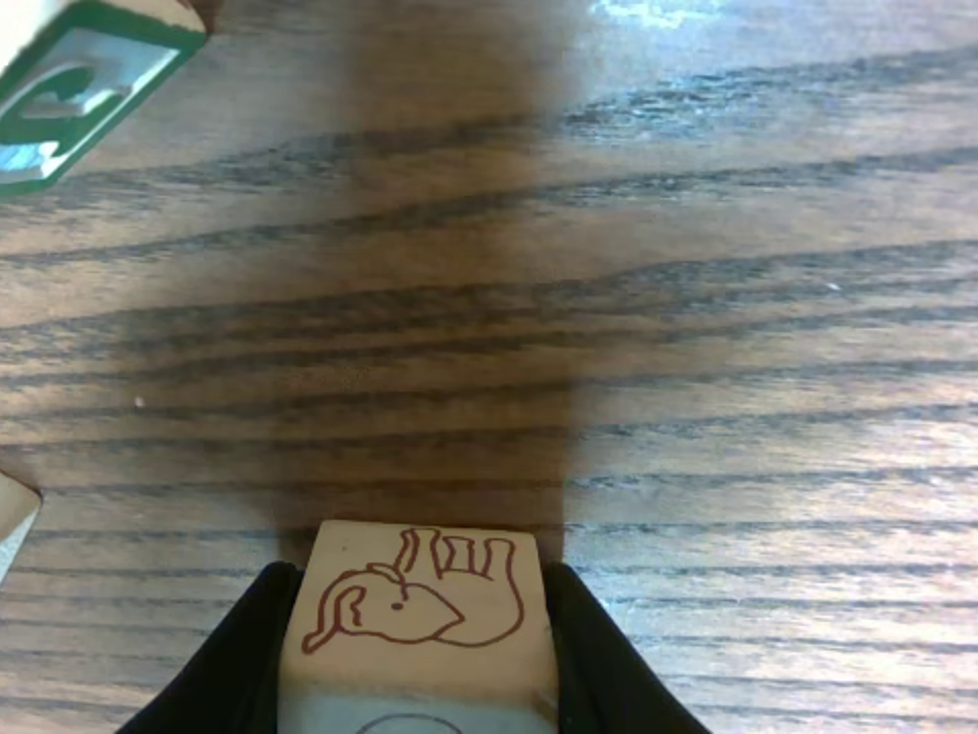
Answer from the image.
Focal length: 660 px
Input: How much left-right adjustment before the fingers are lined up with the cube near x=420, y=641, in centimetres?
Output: right: 0.3 cm
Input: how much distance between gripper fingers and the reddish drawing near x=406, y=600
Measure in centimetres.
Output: approximately 1.7 cm
